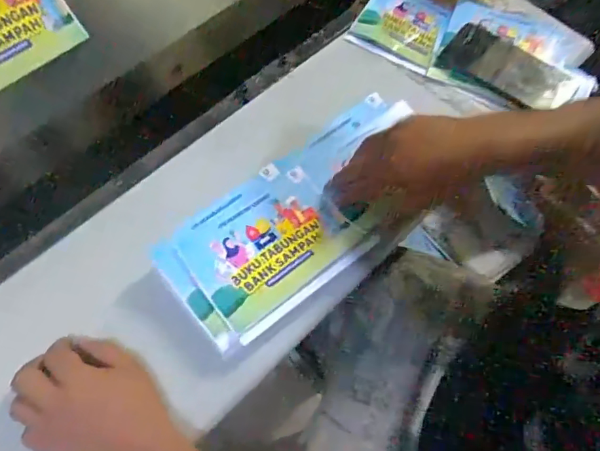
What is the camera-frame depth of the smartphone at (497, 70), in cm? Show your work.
Edge pixels: (450, 41), (571, 99)
Actual span parallel to the image plane ≈ 16.8 cm
Apparent span = √((571 − 450)² + (99 − 41)²) = 134 px
Focal length ≈ 480 px
Distance from the camera = focal length × actual span / apparent span = 480 × 16.8 / 134 = 60.2 cm
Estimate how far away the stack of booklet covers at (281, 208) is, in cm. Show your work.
Edge pixels: (175, 295), (412, 108)
Actual span parallel to the image plane ≈ 30.6 cm
Apparent span = √((412 − 175)² + (295 − 108)²) = 302 px
Distance from the camera = focal length × actual span / apparent span = 480 × 30.6 / 302 = 48.6 cm
